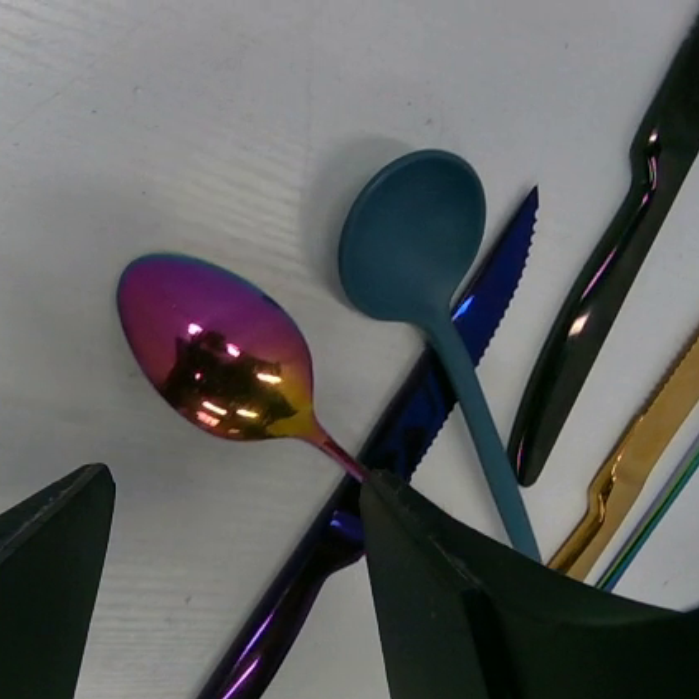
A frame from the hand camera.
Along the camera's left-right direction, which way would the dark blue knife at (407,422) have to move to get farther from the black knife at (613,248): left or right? Left
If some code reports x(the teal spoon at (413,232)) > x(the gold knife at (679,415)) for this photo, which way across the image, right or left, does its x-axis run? Left
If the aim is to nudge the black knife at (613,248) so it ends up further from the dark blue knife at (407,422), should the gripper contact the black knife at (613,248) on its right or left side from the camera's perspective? Left
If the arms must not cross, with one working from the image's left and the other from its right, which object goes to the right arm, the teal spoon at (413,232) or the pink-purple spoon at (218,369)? The teal spoon
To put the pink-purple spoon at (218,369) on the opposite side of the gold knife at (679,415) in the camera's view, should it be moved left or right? Right
